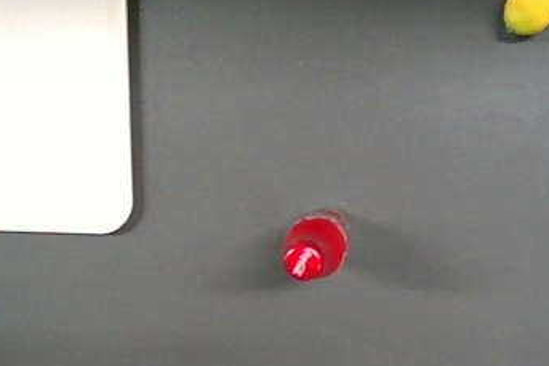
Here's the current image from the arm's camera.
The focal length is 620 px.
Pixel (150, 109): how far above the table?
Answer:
Approx. 0 mm.
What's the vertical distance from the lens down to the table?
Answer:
Approx. 609 mm.
